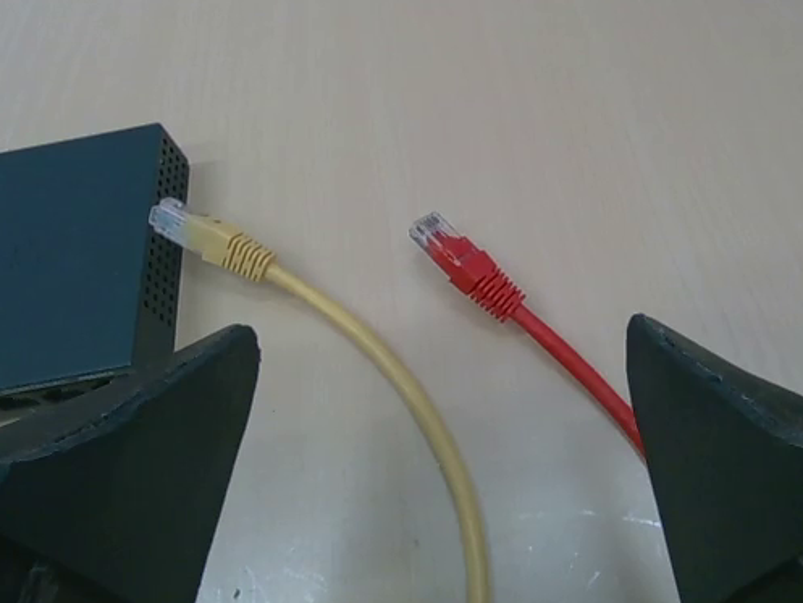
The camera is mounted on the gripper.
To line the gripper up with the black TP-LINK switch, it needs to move 12.8 centimetres left.
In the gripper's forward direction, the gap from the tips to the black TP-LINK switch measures 4.9 centimetres.
